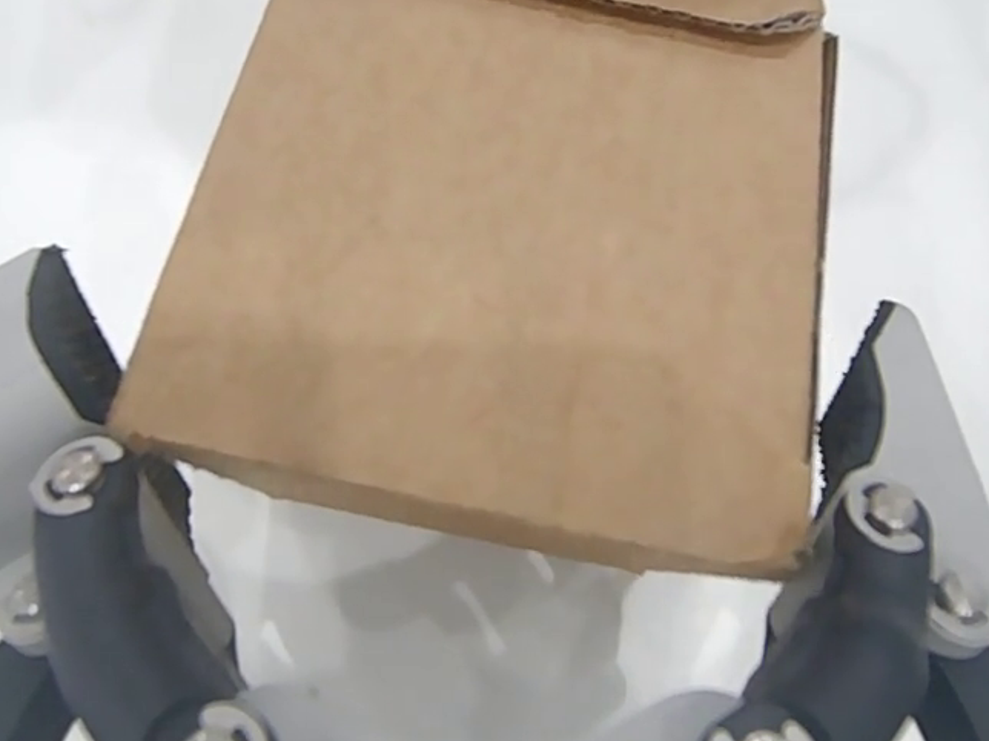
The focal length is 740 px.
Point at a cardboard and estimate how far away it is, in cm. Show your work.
Location: (496, 263)
Opposite edges: (206, 163), (819, 286)
Apparent span = √((819 - 206)² + (286 - 163)²) = 625 px
Actual span ≈ 8.0 cm
Depth = focal length × actual span / apparent span = 740 × 8.0 / 625 = 9.5 cm
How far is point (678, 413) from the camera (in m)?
0.086
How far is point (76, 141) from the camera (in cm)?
18.0
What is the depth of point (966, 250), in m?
0.186
